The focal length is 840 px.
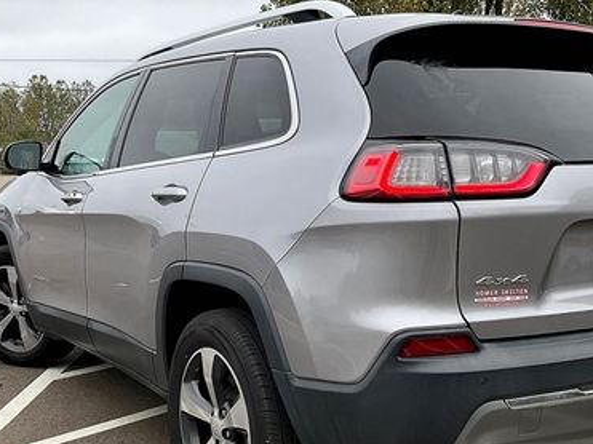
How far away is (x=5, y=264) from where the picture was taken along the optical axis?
5.45 meters

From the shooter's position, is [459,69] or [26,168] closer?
[459,69]

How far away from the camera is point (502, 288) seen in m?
2.37

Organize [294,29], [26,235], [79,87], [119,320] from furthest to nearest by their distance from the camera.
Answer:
[79,87] > [26,235] > [119,320] > [294,29]

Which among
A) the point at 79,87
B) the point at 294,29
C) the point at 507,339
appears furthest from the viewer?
the point at 79,87

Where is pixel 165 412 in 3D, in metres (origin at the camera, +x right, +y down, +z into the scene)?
(-0.69, 1.01, 4.43)

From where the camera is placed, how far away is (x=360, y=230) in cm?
237

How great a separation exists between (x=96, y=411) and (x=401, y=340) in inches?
106

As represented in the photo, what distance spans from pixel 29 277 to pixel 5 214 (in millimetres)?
554

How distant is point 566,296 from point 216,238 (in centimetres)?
118

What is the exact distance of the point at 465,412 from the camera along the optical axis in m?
2.26

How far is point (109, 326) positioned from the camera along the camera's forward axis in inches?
153

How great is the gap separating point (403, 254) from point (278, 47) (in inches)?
43.4

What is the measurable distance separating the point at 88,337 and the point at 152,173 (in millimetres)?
1054

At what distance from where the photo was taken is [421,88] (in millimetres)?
2609

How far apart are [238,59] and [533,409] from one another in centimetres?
178

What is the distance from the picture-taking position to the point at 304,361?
2.48m

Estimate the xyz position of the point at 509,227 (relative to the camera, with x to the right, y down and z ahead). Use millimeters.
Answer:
(603, 15, 2355)

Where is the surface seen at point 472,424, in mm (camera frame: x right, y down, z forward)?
(485, 558, 2262)

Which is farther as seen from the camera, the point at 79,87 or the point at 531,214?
the point at 79,87

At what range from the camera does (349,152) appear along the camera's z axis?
249 centimetres

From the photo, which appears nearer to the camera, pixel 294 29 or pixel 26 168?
pixel 294 29

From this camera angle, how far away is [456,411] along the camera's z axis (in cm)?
226
